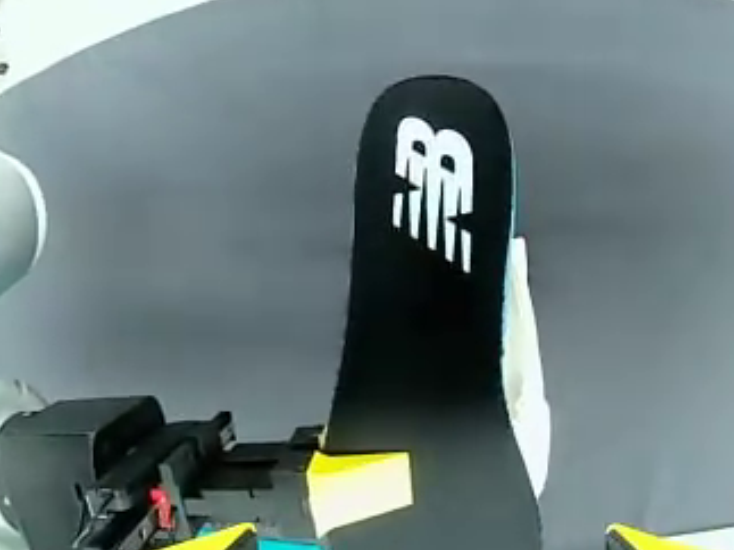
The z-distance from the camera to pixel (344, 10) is 50.0 centimetres.
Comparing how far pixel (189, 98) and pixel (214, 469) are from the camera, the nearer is pixel (214, 469).
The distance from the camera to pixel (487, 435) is 16.5 centimetres.
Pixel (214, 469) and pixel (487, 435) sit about 10.9 centimetres from each other.
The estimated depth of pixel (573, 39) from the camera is 45.0 centimetres.
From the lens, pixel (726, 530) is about 38.7 centimetres away.
